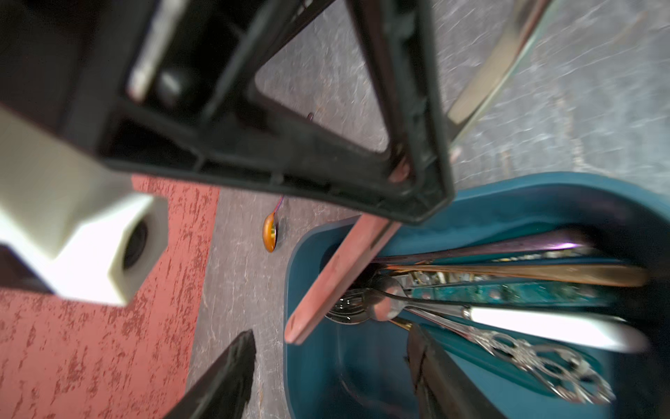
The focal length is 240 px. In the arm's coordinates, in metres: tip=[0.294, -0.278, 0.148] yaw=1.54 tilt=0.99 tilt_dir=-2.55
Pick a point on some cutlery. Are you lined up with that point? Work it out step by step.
Cutlery: at (507, 289)
Spot straight below the gripper: (434, 312)
Error right in the image ≈ 0.048 m
Error up in the image ≈ 0.016 m
Image right, in the arm's axes = (cos(yaw), sin(yaw)) = (cos(1.54), sin(1.54)) = (0.031, 1.000)
Image up, in the arm's axes = (-sin(yaw), cos(yaw)) = (-1.000, 0.031)
Move = error right · image right + error up · image up = 0.048 · (0.031, 1.000) + 0.016 · (-1.000, 0.031) = (-0.015, 0.048) m
Target = tip + move = (0.294, -0.278) + (-0.015, 0.048) = (0.279, -0.230) m
Distance to move = √((-0.015)² + 0.048²) = 0.050 m
Lined up (within 0.02 m)? 0.050 ≥ 0.02, so no
